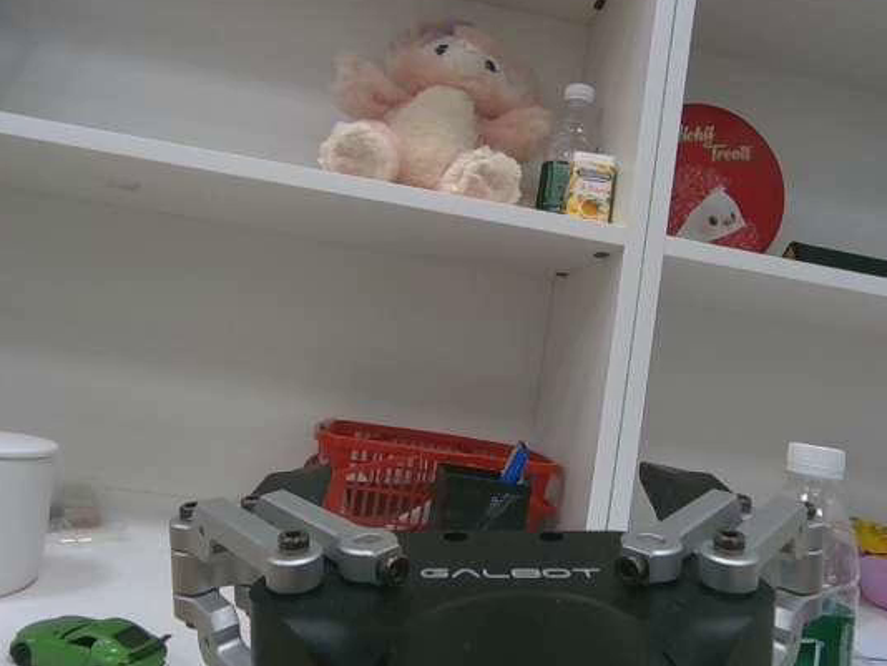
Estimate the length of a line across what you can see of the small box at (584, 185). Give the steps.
True span: about 4.4 cm
Edges: (568, 183), (613, 189)
Span in pixels = sqrt((613 - 568)^2 + (189 - 183)^2) = 45 px
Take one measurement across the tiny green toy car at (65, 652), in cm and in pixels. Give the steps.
True span: about 8.1 cm
Edges: (9, 650), (165, 657)
Span in pixels = sqrt((165 - 9)^2 + (657 - 650)^2) = 156 px
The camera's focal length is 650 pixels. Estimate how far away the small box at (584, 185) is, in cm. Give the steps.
Depth = focal length * true span / span in pixels = 650 * 4.4 / 45 = 63.6 cm
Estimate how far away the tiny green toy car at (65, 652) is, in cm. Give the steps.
Depth = focal length * true span / span in pixels = 650 * 8.1 / 156 = 33.8 cm
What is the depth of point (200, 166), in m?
0.55
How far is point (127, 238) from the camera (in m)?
0.77
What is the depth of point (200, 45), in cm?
79.1
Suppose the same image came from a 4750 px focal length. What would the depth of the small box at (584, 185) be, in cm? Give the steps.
Depth = focal length * true span / span in pixels = 4750 * 4.4 / 45 = 464.4 cm
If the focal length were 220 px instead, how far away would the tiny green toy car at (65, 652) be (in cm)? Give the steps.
Depth = focal length * true span / span in pixels = 220 * 8.1 / 156 = 11.4 cm
